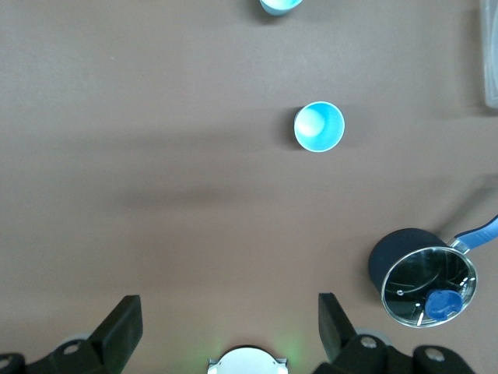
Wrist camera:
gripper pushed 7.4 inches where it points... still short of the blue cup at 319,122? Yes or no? yes
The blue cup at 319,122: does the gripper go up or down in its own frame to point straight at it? up
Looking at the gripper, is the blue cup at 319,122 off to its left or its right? right
